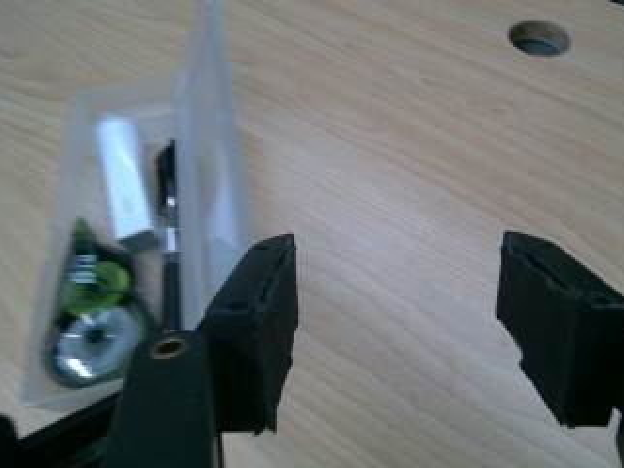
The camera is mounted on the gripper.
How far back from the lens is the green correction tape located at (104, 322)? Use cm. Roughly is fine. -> 20 centimeters.
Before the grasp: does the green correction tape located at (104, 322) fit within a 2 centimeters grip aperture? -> No.
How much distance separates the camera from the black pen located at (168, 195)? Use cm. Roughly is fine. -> 25 centimeters.
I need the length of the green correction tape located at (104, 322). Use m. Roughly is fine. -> 0.07 meters.
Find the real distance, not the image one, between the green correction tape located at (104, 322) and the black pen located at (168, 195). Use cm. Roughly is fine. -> 8 centimeters.
